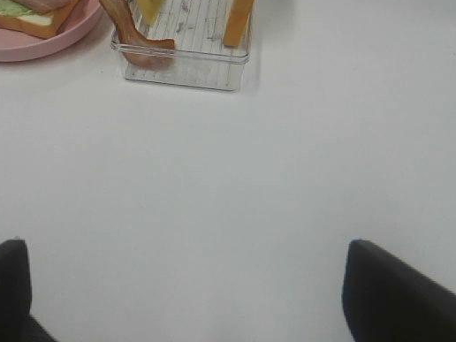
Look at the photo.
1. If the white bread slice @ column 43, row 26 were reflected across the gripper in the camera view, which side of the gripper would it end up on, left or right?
right
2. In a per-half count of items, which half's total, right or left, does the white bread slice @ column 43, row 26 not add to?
right
